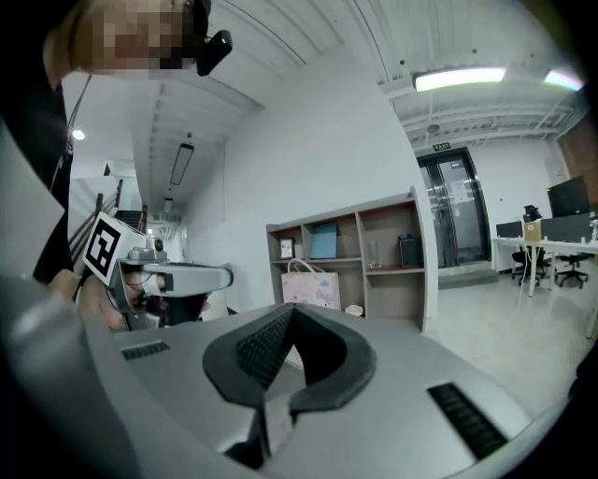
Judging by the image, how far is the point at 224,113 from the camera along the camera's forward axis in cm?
136.1

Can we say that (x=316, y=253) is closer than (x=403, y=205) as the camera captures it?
No

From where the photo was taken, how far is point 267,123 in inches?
47.76

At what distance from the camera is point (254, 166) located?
4.311 ft

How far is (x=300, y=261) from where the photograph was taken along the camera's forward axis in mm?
766

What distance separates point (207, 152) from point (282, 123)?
5.610 ft

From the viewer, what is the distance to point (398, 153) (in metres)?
0.57

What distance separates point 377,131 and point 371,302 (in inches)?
36.58

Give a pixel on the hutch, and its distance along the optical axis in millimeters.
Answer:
[350,257], 627 millimeters

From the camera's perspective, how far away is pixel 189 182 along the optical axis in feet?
8.61

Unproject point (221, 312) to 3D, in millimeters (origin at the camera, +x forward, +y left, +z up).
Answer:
(1247, 793, -814)

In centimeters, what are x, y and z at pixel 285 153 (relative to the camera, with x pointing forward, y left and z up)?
(105.1, 10.3, 66.2)

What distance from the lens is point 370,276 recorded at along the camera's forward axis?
0.66m

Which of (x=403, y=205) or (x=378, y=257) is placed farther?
(x=378, y=257)

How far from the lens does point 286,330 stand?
9.2 cm

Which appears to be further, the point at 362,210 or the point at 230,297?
the point at 230,297

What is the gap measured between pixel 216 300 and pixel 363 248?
1427 millimetres

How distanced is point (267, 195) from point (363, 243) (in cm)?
88.4
